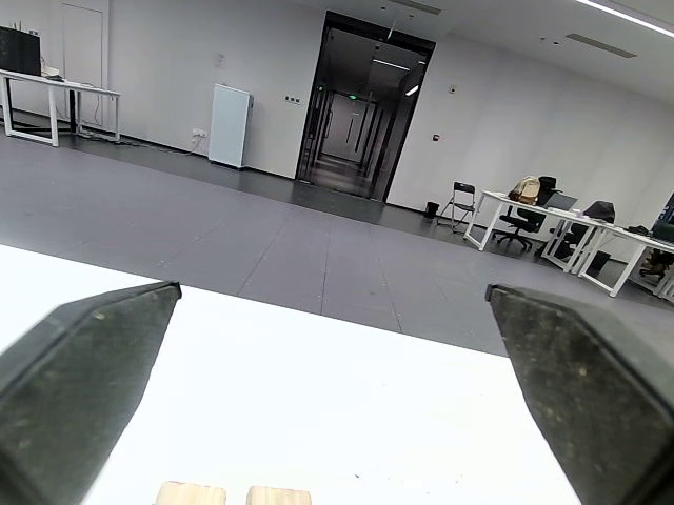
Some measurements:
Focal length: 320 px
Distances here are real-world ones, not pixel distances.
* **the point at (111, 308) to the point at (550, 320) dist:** 9.5 cm
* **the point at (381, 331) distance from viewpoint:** 41.1 cm
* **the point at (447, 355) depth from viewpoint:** 39.8 cm
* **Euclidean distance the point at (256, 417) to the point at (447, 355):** 24.9 cm
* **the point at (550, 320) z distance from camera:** 7.0 cm
